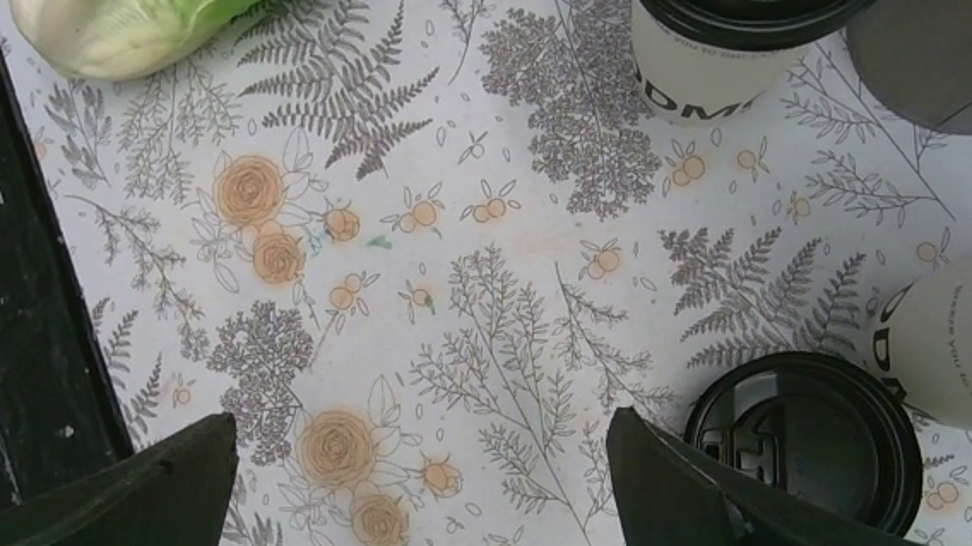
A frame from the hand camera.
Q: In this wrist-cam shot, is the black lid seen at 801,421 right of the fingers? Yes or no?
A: yes
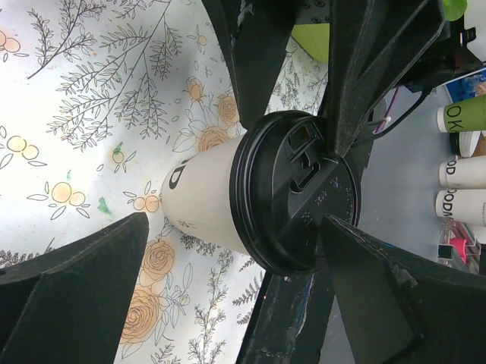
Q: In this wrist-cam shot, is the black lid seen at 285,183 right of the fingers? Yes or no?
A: yes
